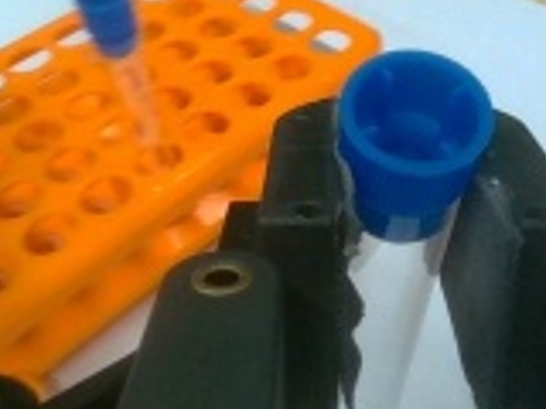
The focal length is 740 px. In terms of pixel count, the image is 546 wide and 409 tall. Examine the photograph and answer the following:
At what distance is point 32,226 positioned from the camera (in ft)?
0.833

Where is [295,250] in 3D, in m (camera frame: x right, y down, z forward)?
(0.002, 0.004, 0.073)

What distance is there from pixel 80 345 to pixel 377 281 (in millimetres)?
206

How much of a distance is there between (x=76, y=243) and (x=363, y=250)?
0.567 ft

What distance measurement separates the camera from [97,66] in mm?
315

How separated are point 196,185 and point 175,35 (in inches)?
3.40

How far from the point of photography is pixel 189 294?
69 mm

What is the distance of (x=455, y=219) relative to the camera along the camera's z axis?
0.088m

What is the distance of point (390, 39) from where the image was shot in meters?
0.378

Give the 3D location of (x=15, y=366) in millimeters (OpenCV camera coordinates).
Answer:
(-83, 51, 252)

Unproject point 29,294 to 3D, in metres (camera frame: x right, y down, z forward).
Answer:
(-0.074, 0.027, 0.236)

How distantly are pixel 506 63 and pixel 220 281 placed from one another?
1.045ft

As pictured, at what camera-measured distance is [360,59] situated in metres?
0.296

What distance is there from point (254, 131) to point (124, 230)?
0.060 meters

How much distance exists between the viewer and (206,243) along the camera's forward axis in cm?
28.4

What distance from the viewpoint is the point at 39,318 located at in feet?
0.787

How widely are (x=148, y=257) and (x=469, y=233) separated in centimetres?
20.2

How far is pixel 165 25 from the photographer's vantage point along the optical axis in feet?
1.059
